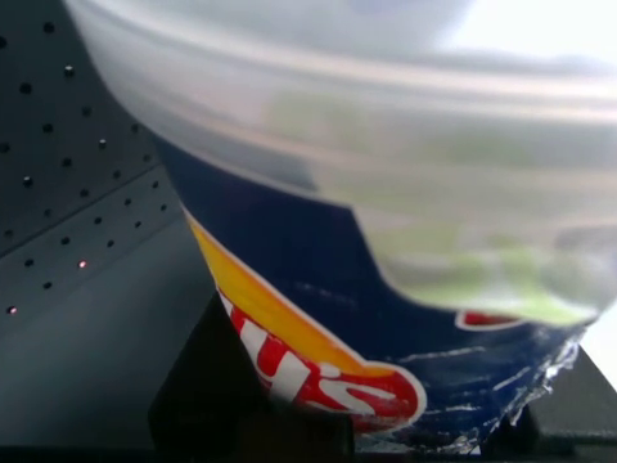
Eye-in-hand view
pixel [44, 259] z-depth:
28.7 cm
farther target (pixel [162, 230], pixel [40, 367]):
pixel [162, 230]
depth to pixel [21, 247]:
27.1 cm
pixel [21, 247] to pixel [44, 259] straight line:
1.8 cm
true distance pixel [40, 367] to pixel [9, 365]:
1.8 cm
